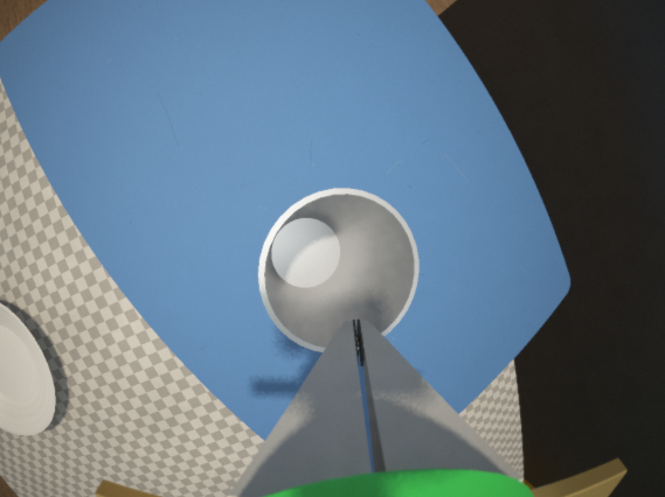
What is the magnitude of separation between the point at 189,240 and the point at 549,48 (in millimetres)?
603

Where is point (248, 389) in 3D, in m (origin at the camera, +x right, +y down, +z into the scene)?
(-0.075, 0.126, 0.279)

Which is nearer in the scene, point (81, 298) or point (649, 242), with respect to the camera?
point (81, 298)

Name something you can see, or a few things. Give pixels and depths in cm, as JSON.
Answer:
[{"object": "cup", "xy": [338, 266], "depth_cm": 28.5}, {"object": "plate", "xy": [1, 366], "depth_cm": 20.4}]

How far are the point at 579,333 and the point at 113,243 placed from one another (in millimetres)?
846

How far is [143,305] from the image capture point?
248mm

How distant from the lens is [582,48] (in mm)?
359

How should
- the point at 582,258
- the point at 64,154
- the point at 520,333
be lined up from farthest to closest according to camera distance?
the point at 582,258 > the point at 520,333 > the point at 64,154

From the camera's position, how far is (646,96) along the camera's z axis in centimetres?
29.8

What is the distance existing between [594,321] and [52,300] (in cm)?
87.2

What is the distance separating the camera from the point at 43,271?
22.0 cm

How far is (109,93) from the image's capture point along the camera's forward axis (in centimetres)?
22.1

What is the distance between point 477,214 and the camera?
32.7 centimetres

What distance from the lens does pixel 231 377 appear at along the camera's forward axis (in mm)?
274

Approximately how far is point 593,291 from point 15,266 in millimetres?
878

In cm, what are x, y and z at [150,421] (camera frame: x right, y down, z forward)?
(-17.0, 16.4, 25.7)

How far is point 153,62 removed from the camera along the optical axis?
22.9 cm

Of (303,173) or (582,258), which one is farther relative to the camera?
(582,258)
